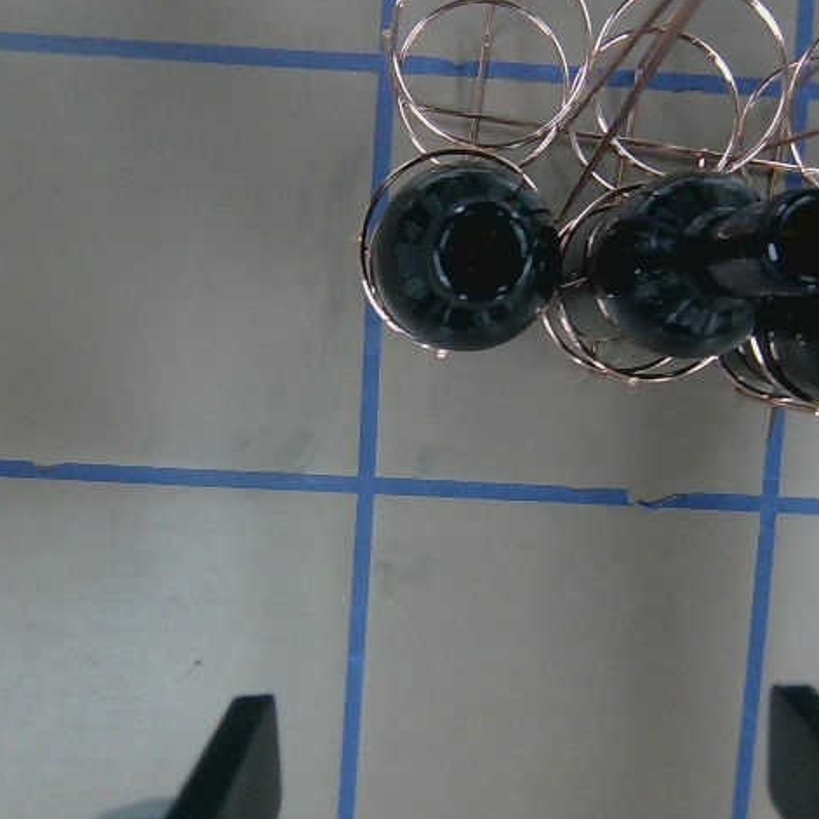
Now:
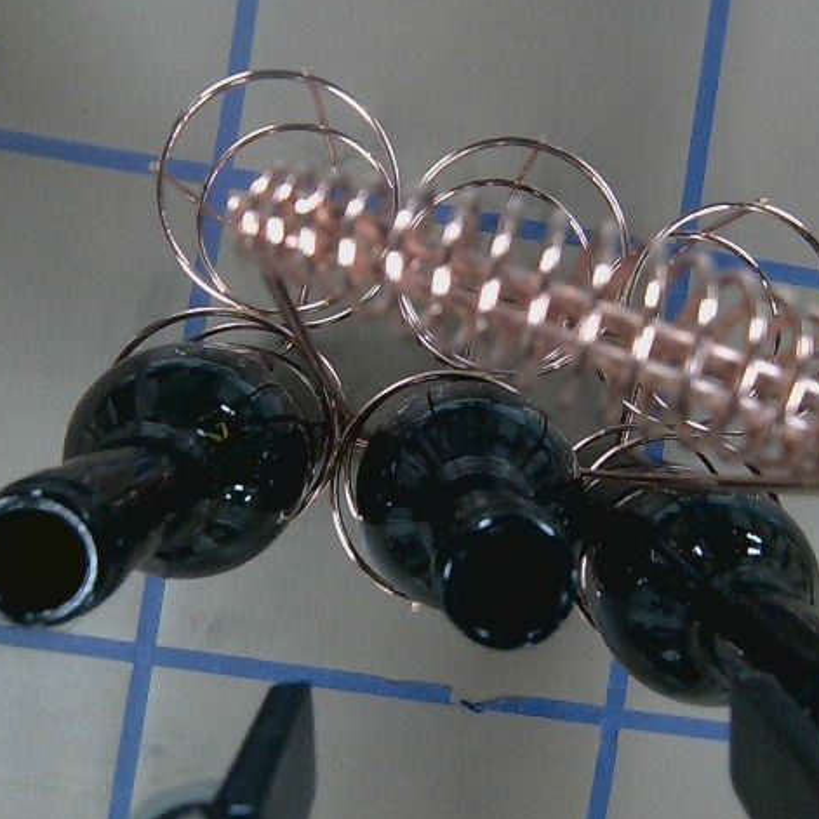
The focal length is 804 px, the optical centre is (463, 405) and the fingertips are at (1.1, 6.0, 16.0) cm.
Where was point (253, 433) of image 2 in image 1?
[523, 222]
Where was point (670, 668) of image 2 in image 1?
out of view
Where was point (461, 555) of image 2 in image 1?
[786, 234]
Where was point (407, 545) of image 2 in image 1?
[654, 303]
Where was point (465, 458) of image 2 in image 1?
[698, 217]
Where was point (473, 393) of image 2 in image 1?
[683, 178]
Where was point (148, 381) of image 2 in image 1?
[428, 197]
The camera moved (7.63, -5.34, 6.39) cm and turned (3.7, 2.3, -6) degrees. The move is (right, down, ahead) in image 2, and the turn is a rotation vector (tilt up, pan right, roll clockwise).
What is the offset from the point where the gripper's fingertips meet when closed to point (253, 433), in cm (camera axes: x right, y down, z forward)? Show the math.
Same point in image 1: (523, 222)
Lens distortion: small
With the camera's turn undone = (523, 222) rotated by (-3.7, -2.3, 6) degrees = (506, 282)
Shift in x = 506 − 253 = 253 px
Pixels from centre = 506 − 463 = 43 px
Depth = (focal length × move right − pixels from centre × move ahead) ÷ shift = (804 × 7.63 − 43 × 6.39) ÷ 253 = (6134.52 − 274.77) ÷ 253 = 5859.75 ÷ 253 = 23.2 cm
Right of the camera = (x − centre x) × depth ÷ focal length = (253 − 463) × 23.2 ÷ 804 = -6.1 cm
Down from the camera = (y − centre y) × depth ÷ focal length = (433 − 405) × 23.2 ÷ 804 = 0.8 cm
Offset = (right, down, depth) − fingertips = (-6.1, 0.8, 23.2) − (1.1, 6.0, 16.0) = (-7.2, -5.2, 7.2) cm
Between the fingers? no
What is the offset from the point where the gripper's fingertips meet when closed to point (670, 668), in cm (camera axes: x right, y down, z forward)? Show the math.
Same point in image 1: out of view, so can't triangulate
Estimated depth ≈ 24.1 cm
Right of the camera = (x − centre x) × depth ÷ focal length = (670 − 463) × 24.1 ÷ 804 = 6.2 cm
Down from the camera = (y − centre y) × depth ÷ focal length = (668 − 405) × 24.1 ÷ 804 = 7.9 cm
Offset = (right, down, depth) − fingertips = (6.2, 7.9, 24.1) − (1.1, 6.0, 16.0) = (5.1, 1.9, 8.1) cm
Between the fingers? no
